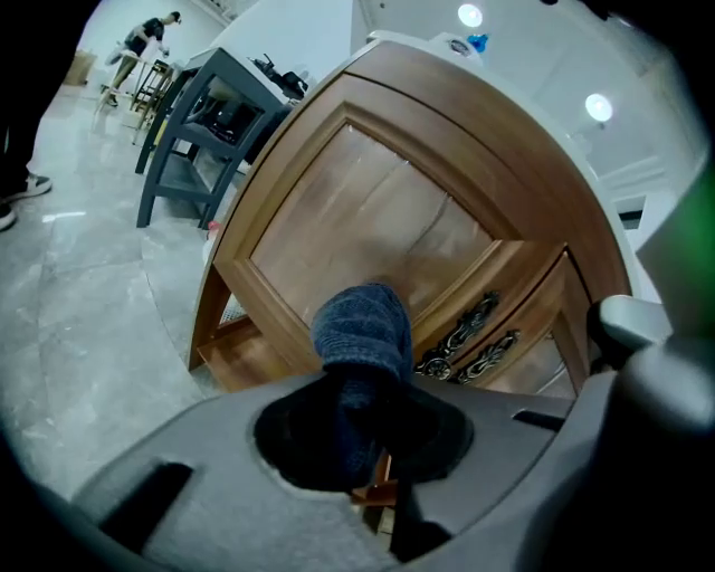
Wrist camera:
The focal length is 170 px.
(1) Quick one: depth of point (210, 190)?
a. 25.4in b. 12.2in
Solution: a
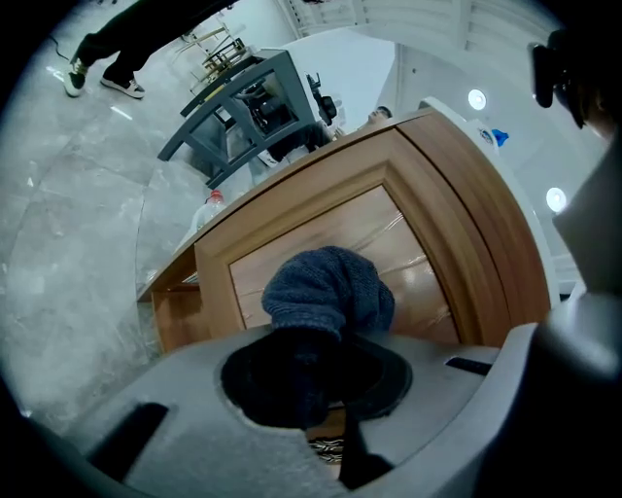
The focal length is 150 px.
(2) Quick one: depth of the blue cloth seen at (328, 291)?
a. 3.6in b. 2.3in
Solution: a
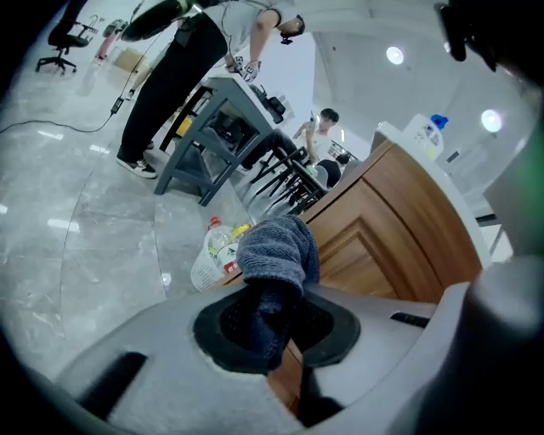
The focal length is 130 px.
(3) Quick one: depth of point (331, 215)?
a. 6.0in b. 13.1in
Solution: a
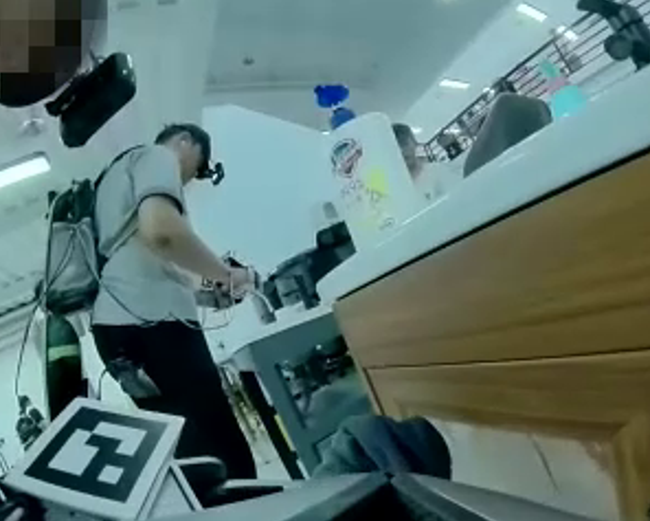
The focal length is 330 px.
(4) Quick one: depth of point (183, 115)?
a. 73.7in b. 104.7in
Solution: b
